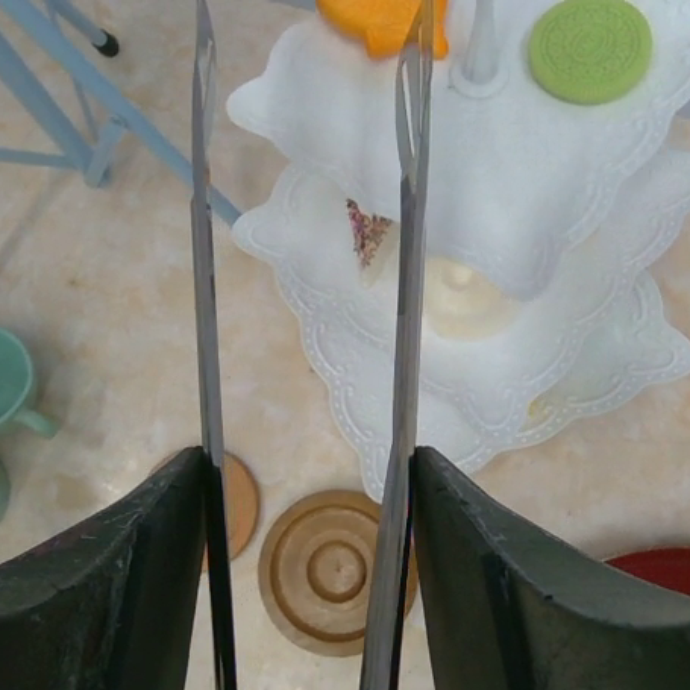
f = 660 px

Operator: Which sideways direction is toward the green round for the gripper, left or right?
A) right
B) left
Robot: A
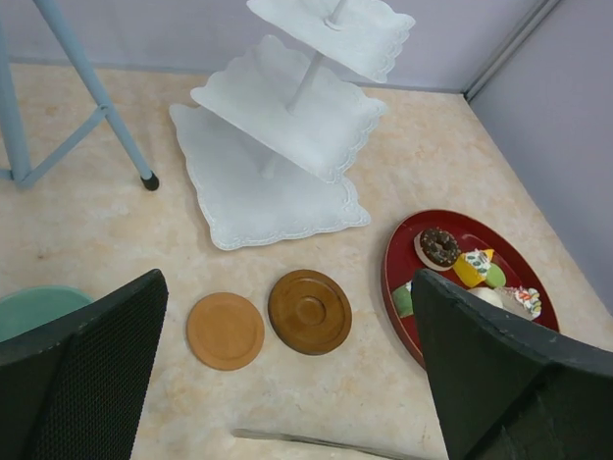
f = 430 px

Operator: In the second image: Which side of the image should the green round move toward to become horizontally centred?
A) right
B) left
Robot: A
